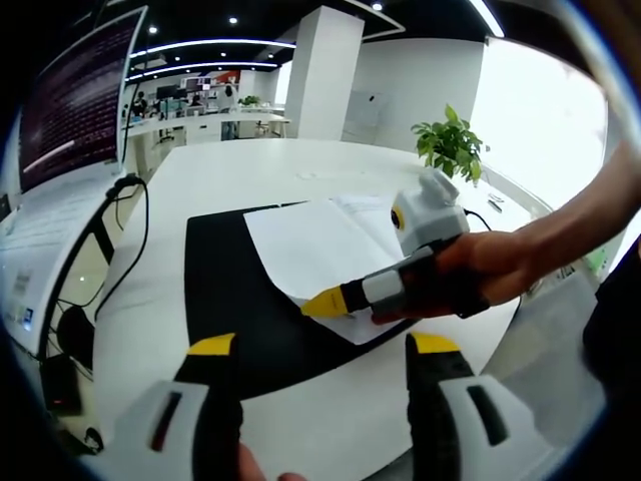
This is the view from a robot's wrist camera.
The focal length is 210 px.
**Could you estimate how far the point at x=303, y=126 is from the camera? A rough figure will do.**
261 cm

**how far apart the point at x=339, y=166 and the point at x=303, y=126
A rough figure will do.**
233 cm

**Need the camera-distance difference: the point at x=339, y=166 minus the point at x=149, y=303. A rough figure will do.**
53 cm

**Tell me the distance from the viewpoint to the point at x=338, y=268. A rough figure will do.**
29 cm

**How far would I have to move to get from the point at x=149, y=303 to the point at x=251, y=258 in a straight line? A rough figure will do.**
16 cm

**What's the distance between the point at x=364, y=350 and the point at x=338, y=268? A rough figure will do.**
12 cm

